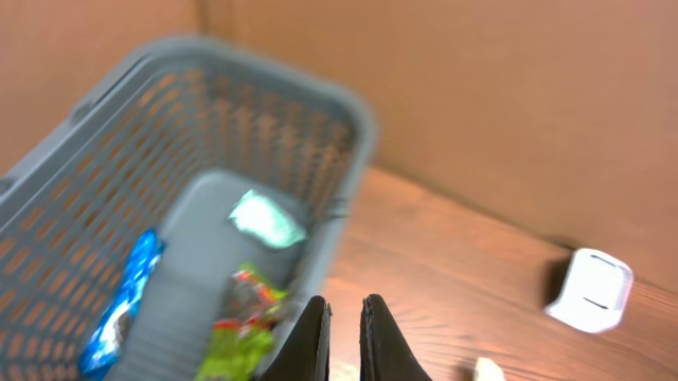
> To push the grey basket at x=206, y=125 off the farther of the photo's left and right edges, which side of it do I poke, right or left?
left
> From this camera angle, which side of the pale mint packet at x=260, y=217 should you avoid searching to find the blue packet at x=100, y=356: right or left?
right
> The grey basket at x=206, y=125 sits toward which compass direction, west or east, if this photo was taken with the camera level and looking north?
west
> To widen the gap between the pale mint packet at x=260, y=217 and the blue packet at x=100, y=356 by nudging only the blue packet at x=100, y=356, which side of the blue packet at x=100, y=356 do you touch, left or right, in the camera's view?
right
